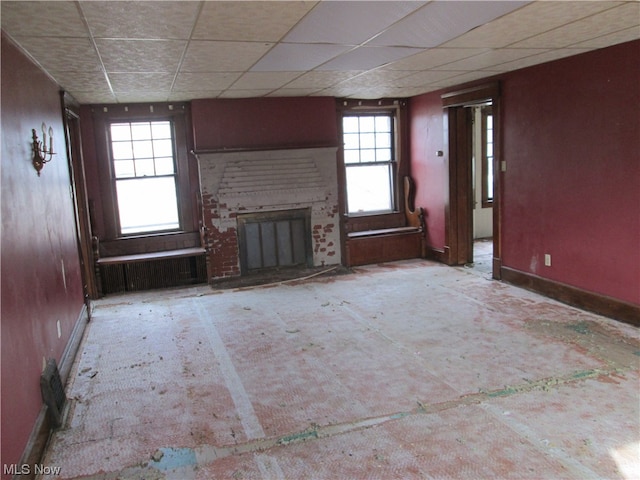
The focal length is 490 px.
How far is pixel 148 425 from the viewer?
299 centimetres

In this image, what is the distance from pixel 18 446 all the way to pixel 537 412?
2.83 metres

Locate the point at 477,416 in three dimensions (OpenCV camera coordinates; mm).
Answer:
(942, 1055, 2941)

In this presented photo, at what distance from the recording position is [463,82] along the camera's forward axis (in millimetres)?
6094

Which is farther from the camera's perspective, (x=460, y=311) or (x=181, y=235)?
(x=181, y=235)

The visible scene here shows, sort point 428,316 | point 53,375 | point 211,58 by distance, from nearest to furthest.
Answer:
point 53,375, point 211,58, point 428,316

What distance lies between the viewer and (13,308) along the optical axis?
2.54m

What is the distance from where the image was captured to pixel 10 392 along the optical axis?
2361 millimetres

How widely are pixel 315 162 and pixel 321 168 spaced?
12cm

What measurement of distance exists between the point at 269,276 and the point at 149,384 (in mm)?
3206

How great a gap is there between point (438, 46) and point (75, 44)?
264 centimetres

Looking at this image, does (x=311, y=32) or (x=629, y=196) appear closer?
(x=311, y=32)

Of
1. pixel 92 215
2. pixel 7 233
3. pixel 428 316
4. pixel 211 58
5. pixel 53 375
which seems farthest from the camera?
pixel 92 215

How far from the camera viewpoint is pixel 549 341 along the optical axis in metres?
4.02

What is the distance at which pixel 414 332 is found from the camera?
173 inches

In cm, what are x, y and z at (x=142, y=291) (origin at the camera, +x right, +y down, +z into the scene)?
(-228, 66, 632)

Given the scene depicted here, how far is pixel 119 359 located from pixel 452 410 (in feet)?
8.77

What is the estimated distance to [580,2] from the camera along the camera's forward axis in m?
2.92

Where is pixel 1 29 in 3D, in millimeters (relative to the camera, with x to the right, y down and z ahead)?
(-1811, -1197, 2797)

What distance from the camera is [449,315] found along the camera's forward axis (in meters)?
4.80

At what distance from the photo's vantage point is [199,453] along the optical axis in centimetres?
269

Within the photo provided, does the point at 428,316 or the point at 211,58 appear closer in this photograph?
the point at 211,58

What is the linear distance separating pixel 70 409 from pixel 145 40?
2.46 m
